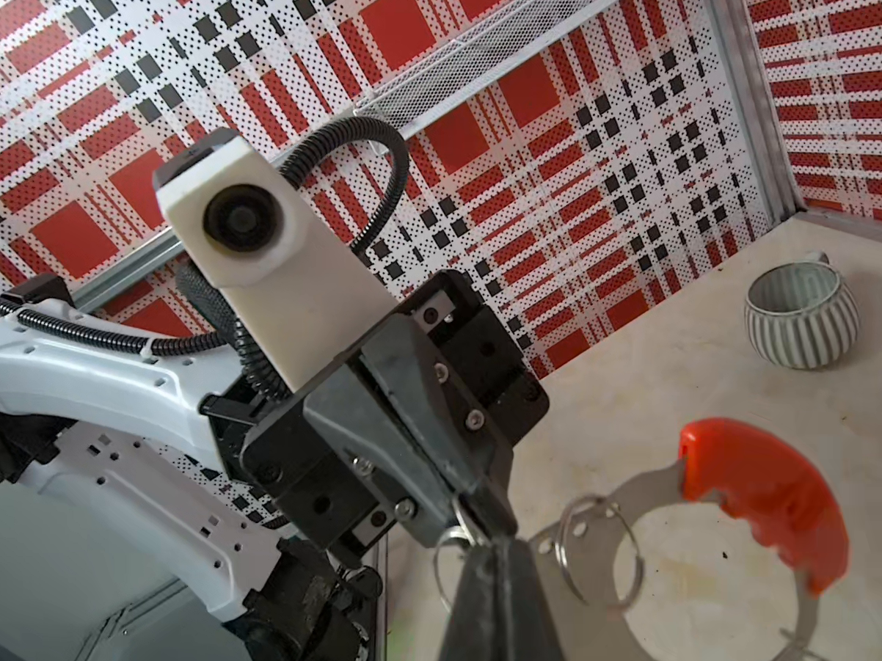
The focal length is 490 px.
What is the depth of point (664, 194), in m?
0.76
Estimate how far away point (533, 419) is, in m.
0.20
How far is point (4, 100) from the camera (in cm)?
55.7
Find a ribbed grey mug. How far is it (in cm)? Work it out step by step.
Pixel: (800, 314)
Edges: (780, 266), (821, 366)
Apparent span = √((821 − 780)² + (366 − 266)²) = 108 px
Actual span ≈ 10.8 cm
Distance = focal length × actual span ÷ apparent span = 490 × 10.8 ÷ 108 = 49.0 cm
